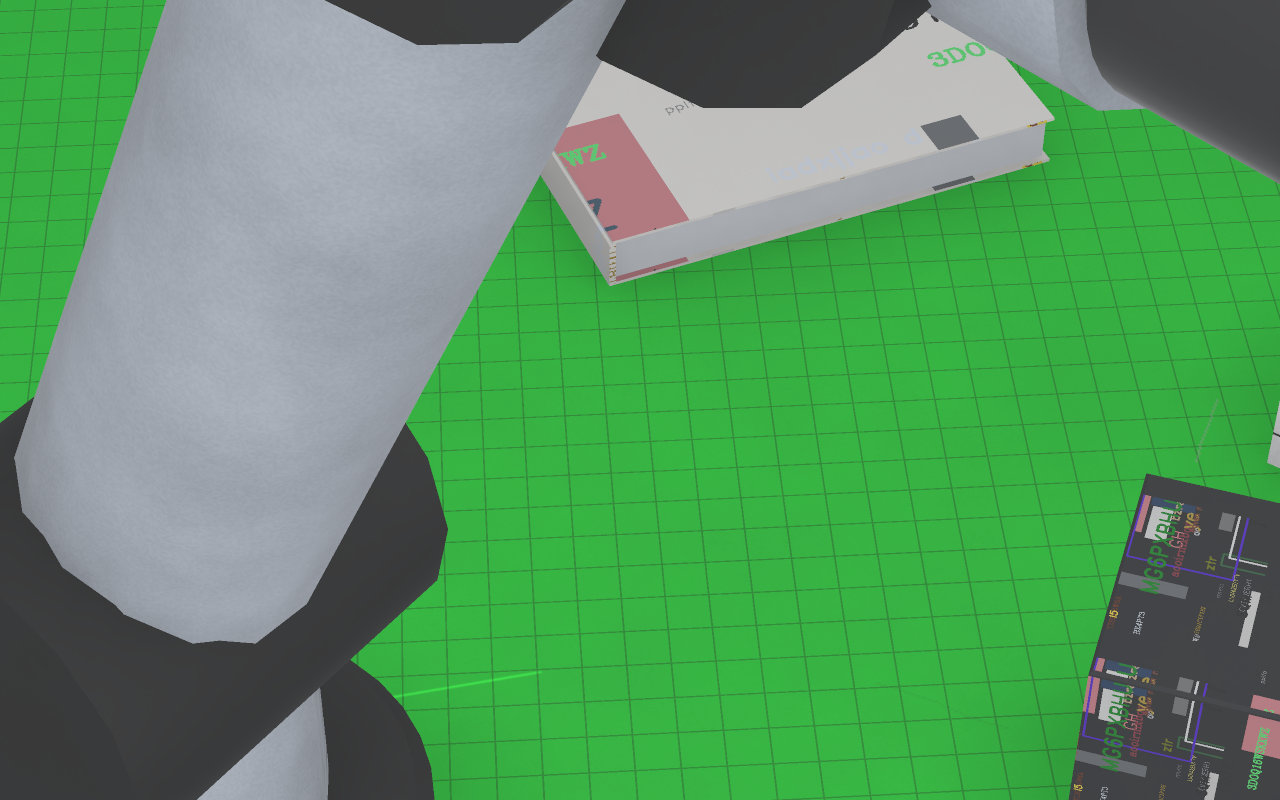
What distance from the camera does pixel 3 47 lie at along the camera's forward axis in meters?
0.941

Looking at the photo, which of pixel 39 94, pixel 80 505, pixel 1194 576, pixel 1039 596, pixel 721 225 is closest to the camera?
pixel 80 505

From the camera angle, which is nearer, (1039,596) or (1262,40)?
(1262,40)

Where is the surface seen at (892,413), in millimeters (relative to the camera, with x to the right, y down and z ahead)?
(68, 4, 828)

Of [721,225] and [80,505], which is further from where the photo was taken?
[721,225]

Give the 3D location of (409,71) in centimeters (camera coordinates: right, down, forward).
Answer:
(-3.3, -4.7, 43.7)

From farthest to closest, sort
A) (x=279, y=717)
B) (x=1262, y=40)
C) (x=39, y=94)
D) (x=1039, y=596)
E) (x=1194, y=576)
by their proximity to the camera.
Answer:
(x=39, y=94) → (x=1039, y=596) → (x=1194, y=576) → (x=279, y=717) → (x=1262, y=40)

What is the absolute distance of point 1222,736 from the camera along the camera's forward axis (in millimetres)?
663

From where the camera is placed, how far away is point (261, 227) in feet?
1.560

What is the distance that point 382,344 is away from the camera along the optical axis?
50.5 centimetres

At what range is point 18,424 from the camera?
0.616m

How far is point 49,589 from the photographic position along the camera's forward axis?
581 mm

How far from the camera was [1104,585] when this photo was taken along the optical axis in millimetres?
784

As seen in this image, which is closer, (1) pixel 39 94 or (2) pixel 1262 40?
(2) pixel 1262 40

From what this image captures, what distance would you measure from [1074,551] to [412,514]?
0.737 ft

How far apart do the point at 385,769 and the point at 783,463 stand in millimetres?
166

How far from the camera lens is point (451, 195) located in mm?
467

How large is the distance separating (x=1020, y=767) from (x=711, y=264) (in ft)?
0.639

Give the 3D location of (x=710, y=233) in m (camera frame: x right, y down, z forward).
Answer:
(0.020, -0.047, 0.869)

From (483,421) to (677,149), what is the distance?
109 millimetres

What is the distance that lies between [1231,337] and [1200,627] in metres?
0.195

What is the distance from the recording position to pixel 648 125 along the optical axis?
889 millimetres

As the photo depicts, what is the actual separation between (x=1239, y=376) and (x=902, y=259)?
3.97 inches
